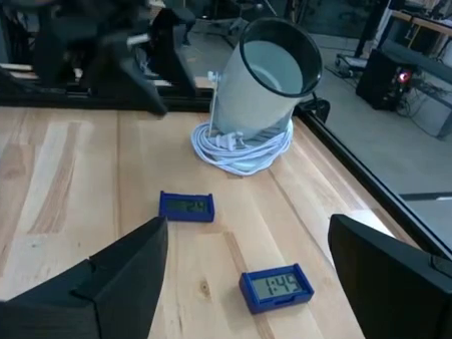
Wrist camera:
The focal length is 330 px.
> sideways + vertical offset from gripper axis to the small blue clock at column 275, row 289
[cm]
To line the gripper up with the small blue clock at column 275, row 289 in its own frame, it should move 3.5 cm to the right and 14.7 cm down.
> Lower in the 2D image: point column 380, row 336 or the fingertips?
Point column 380, row 336 is lower in the 2D image.
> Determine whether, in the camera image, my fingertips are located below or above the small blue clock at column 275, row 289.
In the camera image, the fingertips are above the small blue clock at column 275, row 289.
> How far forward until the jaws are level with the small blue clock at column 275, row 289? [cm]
Still 15.1 cm.
